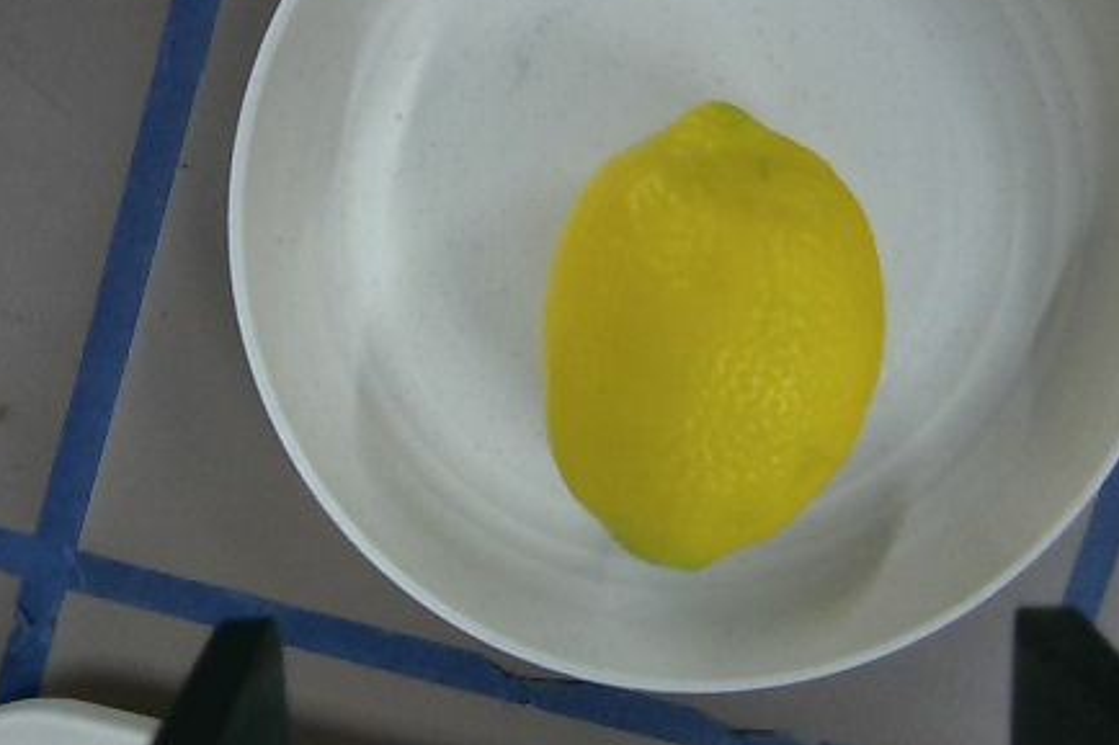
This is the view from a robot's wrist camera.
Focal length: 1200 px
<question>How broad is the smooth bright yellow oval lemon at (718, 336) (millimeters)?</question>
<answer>Somewhere near 65 mm.</answer>
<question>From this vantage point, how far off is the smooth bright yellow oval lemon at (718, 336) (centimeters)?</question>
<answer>The depth is 20.7 cm.</answer>
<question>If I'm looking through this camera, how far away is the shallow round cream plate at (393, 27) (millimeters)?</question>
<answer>Depth: 253 mm.</answer>
